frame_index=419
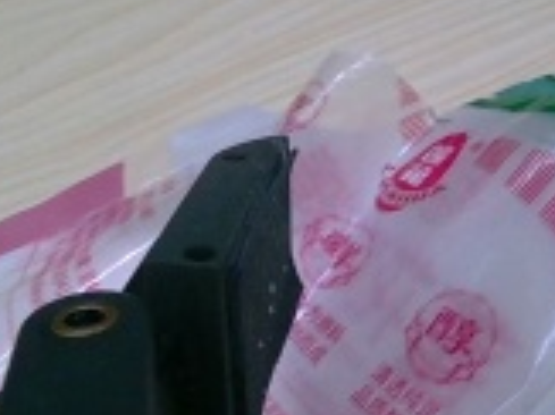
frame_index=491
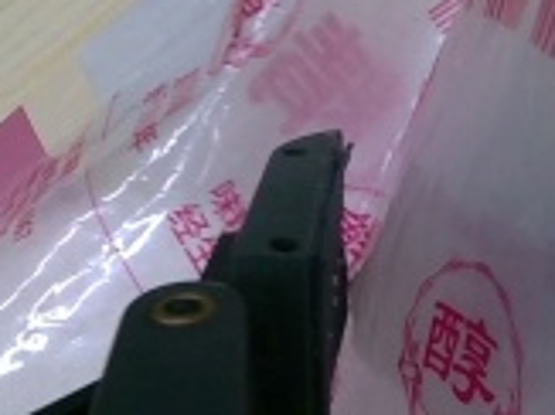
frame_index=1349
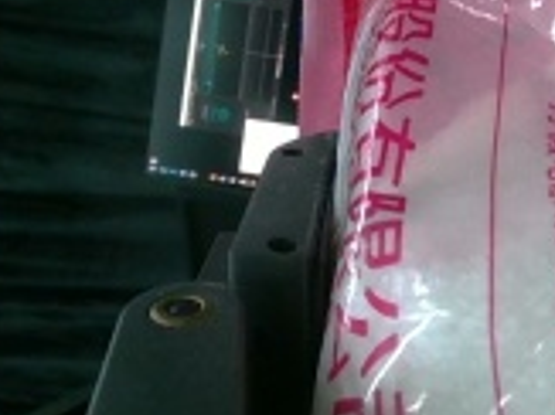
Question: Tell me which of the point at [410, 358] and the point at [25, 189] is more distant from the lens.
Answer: the point at [25, 189]

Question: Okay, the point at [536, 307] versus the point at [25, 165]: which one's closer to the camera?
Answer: the point at [536, 307]

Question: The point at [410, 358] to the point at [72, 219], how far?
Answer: around 201.2 cm

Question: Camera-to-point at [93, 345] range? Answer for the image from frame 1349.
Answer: around 205.9 cm

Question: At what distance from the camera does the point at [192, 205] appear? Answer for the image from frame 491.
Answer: around 15.1 cm

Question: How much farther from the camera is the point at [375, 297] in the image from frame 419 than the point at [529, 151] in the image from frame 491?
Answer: 9.2 cm

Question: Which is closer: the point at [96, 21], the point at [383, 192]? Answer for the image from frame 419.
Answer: the point at [383, 192]

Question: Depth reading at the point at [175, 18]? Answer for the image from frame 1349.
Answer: around 160.7 cm

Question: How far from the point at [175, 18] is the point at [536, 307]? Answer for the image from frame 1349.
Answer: around 160.4 cm

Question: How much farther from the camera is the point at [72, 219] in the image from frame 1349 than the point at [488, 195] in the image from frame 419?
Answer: 185.8 cm

